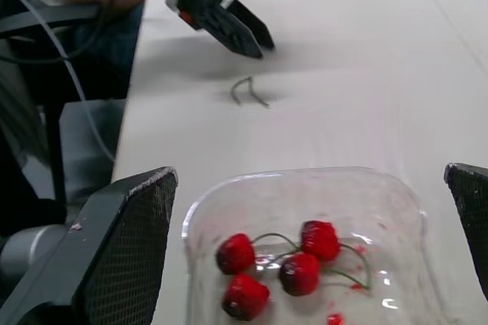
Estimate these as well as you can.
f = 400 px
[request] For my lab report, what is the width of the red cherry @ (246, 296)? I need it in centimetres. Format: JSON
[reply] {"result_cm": 2.7}
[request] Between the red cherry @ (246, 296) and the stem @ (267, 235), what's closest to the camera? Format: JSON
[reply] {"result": "red cherry"}
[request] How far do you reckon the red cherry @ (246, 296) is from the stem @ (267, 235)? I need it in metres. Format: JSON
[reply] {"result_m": 0.062}
